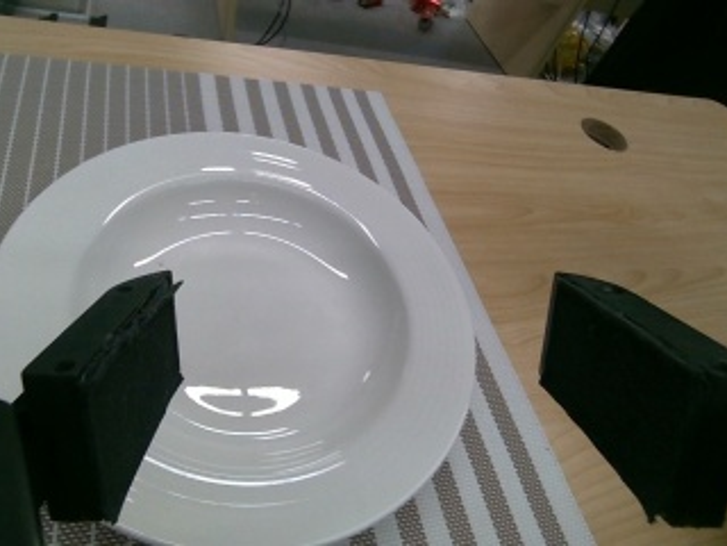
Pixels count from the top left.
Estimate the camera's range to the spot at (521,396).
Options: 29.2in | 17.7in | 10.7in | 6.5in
10.7in
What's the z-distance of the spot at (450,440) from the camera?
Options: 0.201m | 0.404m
0.201m
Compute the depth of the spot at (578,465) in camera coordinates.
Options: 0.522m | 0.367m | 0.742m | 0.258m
0.258m
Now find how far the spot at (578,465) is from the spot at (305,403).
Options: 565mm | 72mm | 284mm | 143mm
143mm
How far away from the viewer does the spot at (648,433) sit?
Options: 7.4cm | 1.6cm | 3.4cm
7.4cm
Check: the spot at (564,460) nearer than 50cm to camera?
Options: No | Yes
Yes
